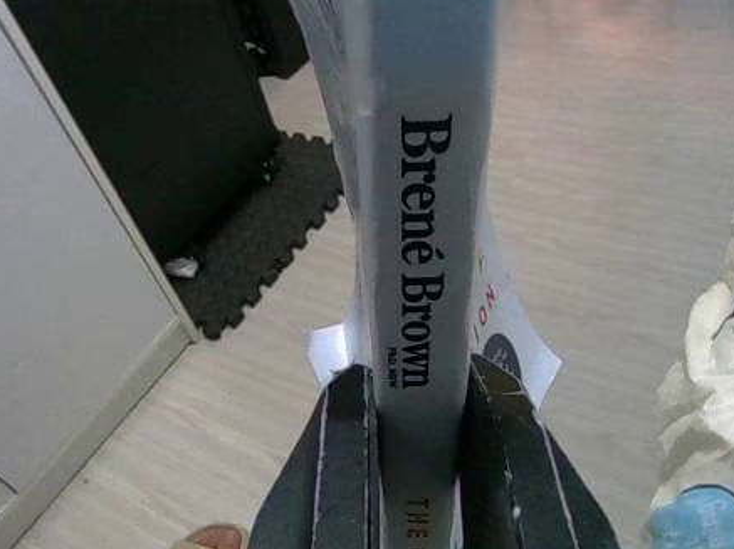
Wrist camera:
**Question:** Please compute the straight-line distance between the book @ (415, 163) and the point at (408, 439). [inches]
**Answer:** About 1.6 inches.

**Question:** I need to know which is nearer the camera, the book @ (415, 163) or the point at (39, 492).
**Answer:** The book @ (415, 163).

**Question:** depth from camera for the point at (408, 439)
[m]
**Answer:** About 0.088 metres.

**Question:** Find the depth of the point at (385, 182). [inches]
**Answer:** About 2.6 inches.

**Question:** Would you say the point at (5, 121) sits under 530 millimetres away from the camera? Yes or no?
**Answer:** No.

